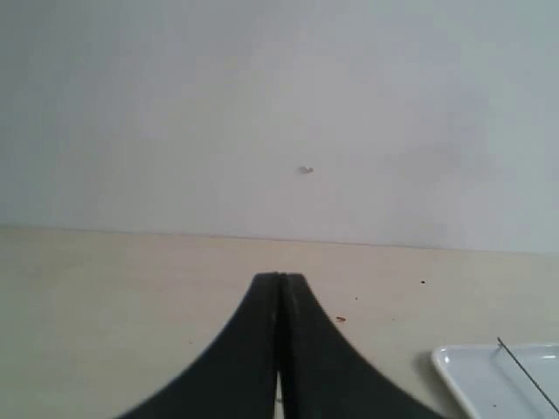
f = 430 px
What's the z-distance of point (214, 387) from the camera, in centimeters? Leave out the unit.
6.6

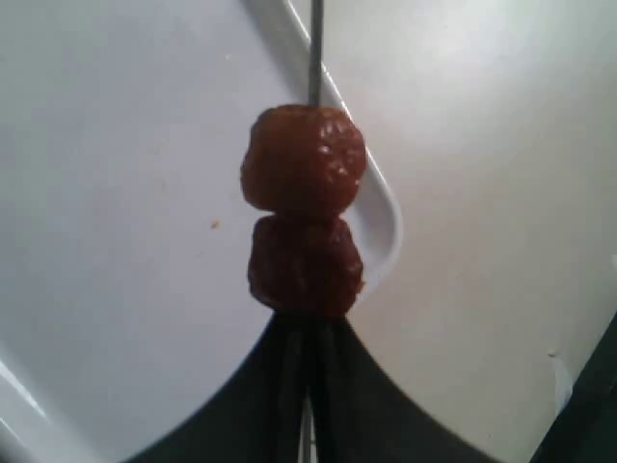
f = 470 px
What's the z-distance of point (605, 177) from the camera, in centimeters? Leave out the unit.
39.9

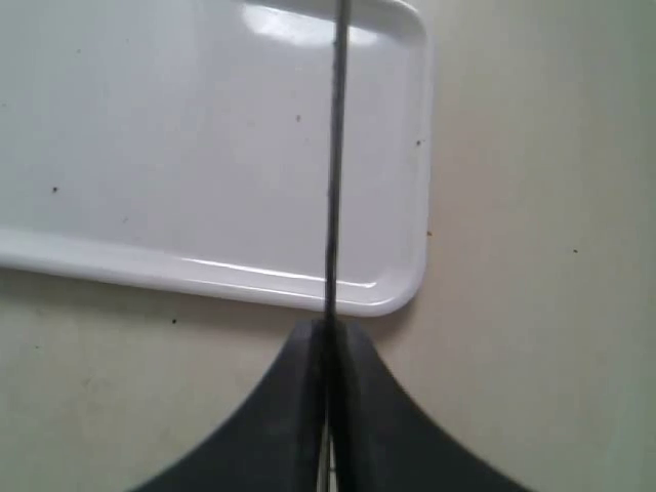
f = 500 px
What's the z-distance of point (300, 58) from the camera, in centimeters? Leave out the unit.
29.1

